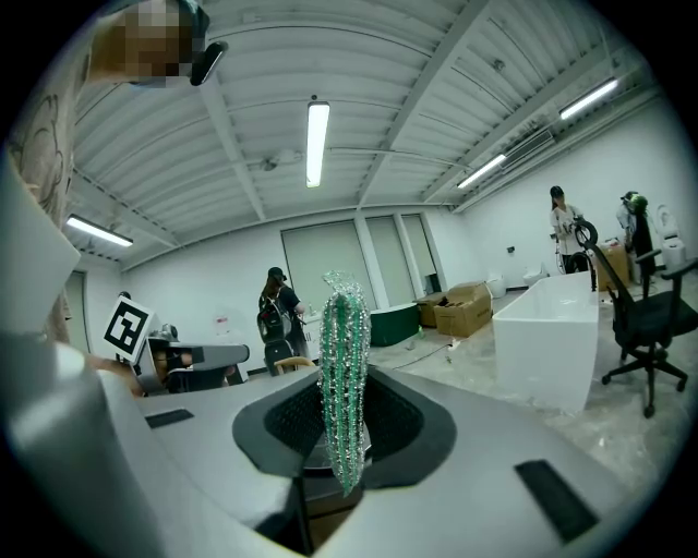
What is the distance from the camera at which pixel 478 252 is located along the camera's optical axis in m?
3.995

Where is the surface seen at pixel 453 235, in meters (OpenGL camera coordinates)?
(2.980, 1.389, -4.123)

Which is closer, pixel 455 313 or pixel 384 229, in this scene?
pixel 455 313

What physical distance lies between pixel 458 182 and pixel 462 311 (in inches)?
125.87

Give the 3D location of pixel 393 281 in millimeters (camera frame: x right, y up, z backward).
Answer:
(1018, 65, -3669)

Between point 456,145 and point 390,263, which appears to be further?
point 390,263

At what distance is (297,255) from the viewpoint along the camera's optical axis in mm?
3246

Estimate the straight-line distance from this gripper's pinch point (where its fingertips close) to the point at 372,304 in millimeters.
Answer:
3470

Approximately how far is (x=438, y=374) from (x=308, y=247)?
10.118 feet

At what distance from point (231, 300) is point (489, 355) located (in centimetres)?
399.0

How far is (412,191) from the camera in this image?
3481 millimetres

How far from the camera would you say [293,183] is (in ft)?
7.908

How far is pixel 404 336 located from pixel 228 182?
3784 millimetres

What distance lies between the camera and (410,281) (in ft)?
12.421

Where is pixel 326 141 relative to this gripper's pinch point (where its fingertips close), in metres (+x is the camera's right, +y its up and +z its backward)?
(-0.279, 1.934, -1.632)

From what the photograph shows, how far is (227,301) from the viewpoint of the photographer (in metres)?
2.696

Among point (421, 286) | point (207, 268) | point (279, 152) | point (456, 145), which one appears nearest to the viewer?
point (279, 152)

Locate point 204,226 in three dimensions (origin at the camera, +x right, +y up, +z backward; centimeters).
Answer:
(-284.4, 115.9, -253.2)

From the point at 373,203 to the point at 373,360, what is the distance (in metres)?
3.149

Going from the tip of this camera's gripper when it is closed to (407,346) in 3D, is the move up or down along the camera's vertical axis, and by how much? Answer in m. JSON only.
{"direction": "down", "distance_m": 0.900}

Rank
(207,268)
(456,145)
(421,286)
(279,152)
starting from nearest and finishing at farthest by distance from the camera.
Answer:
(279,152) → (456,145) → (207,268) → (421,286)

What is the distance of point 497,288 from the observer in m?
3.238

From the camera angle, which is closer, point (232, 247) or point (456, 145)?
point (456, 145)

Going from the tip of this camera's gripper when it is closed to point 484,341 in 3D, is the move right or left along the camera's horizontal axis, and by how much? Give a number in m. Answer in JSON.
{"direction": "right", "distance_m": 1.759}

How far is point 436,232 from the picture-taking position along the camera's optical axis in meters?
3.989

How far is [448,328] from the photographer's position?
90.42 inches

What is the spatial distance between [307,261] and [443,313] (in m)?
2.687
